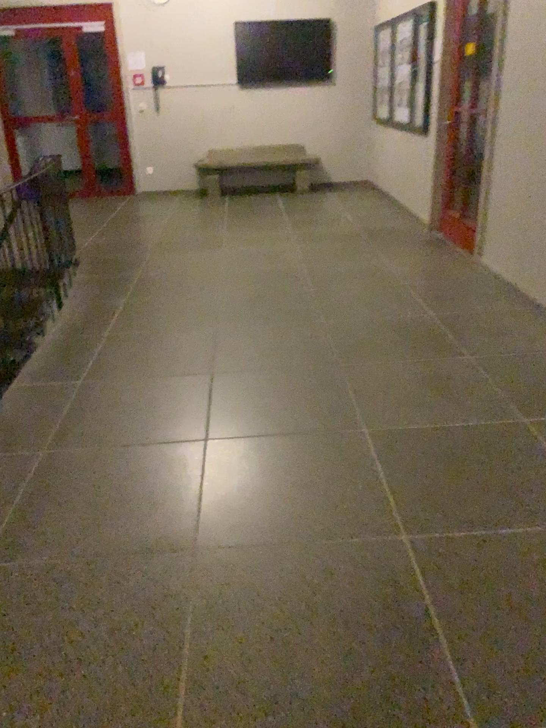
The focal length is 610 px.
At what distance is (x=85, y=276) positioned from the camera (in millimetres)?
4891

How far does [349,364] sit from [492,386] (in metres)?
0.72

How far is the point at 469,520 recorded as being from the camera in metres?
2.05

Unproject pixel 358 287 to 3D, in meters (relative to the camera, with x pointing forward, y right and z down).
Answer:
(4.42, 0.63, -0.50)

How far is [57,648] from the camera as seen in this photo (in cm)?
165

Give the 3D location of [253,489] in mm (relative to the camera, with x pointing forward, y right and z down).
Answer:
(2256, -70, 495)

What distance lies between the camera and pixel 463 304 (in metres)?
4.00

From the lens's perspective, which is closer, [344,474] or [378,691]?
[378,691]

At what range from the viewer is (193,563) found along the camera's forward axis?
1921 mm

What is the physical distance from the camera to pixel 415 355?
3281mm

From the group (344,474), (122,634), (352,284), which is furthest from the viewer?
(352,284)

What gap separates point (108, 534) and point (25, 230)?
2.31m

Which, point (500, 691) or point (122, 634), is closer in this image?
point (500, 691)

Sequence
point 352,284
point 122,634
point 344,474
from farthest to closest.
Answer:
point 352,284 > point 344,474 > point 122,634

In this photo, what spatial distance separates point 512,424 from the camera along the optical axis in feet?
8.52

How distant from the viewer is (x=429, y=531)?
6.58 ft

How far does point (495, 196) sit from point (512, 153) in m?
0.34

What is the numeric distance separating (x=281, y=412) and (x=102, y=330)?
5.28 ft

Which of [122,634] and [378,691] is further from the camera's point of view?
[122,634]

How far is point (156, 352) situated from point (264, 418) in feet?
3.34

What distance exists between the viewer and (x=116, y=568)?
1908mm

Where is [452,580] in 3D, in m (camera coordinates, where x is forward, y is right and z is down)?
(1.81, 0.54, 0.67)

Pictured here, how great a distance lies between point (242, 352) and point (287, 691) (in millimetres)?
2109
